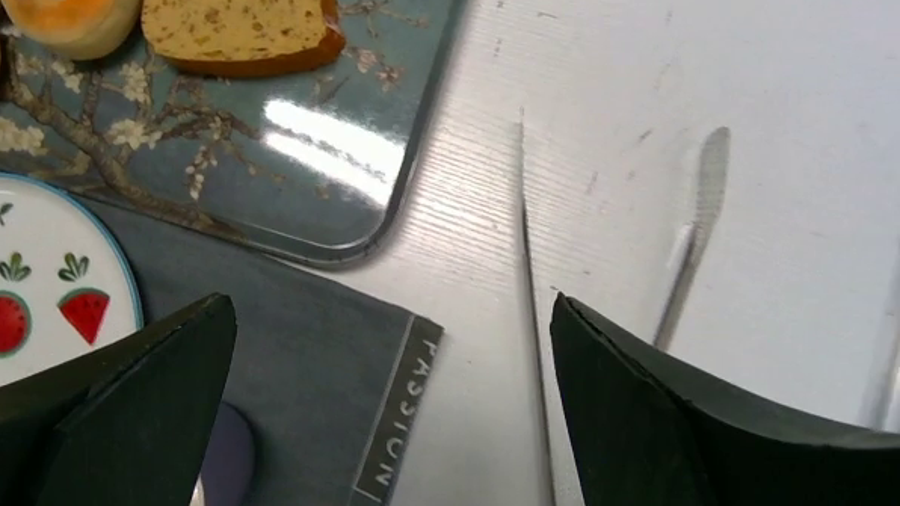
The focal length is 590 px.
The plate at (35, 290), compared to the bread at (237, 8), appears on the left side in the image.
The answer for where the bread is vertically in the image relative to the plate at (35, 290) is up.
